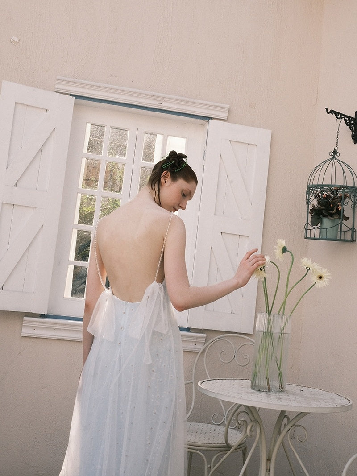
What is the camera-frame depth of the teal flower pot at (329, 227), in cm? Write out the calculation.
Opposite edges: (329, 217), (329, 240)
True size across the view ≈ 13.0 cm
Size in pixels = 240 − 217 = 23 px
Focal length ≈ 520 px
Distance = focal length × true size / size in pixels = 520 × 13.0 / 23 = 293.9 cm
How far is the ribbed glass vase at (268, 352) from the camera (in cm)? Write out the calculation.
Opposite edges: (274, 314), (267, 392)
True size across the view ≈ 32.8 cm
Size in pixels = √((274 − 267)² + (392 − 314)²) = 78 px
Distance = focal length × true size / size in pixels = 520 × 32.8 / 78 = 218.7 cm
